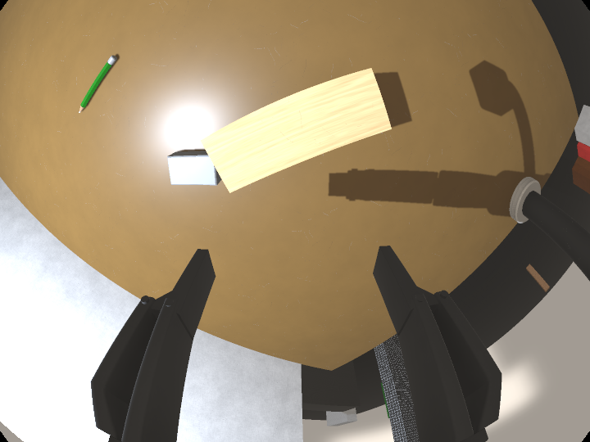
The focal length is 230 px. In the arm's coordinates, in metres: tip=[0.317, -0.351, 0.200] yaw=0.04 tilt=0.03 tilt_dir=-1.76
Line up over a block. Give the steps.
Block: pixel (297, 128)
Spot straight below the gripper: (293, 181)
Error right in the image ≈ 0.005 m
Error up in the image ≈ 0.070 m
Image right, in the arm's axes = (cos(yaw), sin(yaw)) = (cos(0.04), sin(0.04)) = (0.999, 0.040)
Image up, in the arm's axes = (-sin(yaw), cos(yaw)) = (-0.040, 0.999)
Move = error right · image right + error up · image up = 0.005 · (0.999, 0.040) + 0.070 · (-0.040, 0.999) = (0.002, 0.070) m
New position = tip + move = (0.317, -0.351) + (0.002, 0.070) = (0.319, -0.281) m
Length of the move = √(0.002² + 0.070²) = 0.070 m
Lined up already (within 0.02 m)? 0.070 ≥ 0.02, so no
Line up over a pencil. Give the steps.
Pencil: pixel (97, 82)
Spot straight below the gripper: (293, 181)
Error right in the image ≈ -0.253 m
Error up in the image ≈ 0.164 m
Image right, in the arm's axes = (cos(yaw), sin(yaw)) = (cos(0.04), sin(0.04)) = (0.999, 0.040)
Image up, in the arm's axes = (-sin(yaw), cos(yaw)) = (-0.040, 0.999)
Move = error right · image right + error up · image up = -0.253 · (0.999, 0.040) + 0.164 · (-0.040, 0.999) = (-0.259, 0.154) m
New position = tip + move = (0.317, -0.351) + (-0.259, 0.154) = (0.058, -0.197) m
Length of the move = √((-0.259)² + 0.154²) = 0.301 m
Lined up already (within 0.02 m)? 0.301 ≥ 0.02, so no
